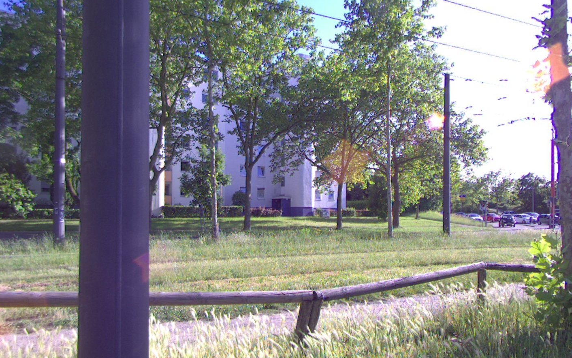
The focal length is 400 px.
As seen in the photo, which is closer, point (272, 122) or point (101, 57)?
point (101, 57)

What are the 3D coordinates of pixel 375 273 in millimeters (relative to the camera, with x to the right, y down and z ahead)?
(1805, 1836, 8029)

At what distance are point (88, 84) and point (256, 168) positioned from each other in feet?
180

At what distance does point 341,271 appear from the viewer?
8.45m

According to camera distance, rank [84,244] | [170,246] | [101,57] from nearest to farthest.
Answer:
[101,57] < [84,244] < [170,246]

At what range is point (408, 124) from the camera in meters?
30.2

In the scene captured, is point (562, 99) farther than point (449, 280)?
No

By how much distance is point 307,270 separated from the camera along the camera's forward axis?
28.2 ft

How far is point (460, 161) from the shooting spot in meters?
33.8

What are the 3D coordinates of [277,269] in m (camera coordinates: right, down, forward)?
(-0.19, 1.93, 8.75)

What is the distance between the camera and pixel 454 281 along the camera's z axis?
7560 mm

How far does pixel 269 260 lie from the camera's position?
926 centimetres

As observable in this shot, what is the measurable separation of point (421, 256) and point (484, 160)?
26.8 meters

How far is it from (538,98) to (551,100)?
362mm

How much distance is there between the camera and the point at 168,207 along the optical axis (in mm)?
40105

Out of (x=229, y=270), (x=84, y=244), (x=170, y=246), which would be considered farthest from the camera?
(x=170, y=246)

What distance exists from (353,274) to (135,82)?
22.2 feet

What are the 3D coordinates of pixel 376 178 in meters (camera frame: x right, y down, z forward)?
(11.10, 0.01, 49.86)

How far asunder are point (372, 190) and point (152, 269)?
4362cm

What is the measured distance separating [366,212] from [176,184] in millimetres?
27486

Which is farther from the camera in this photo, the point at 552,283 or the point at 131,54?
the point at 552,283

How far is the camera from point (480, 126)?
32.6 m

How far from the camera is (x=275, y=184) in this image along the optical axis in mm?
54448
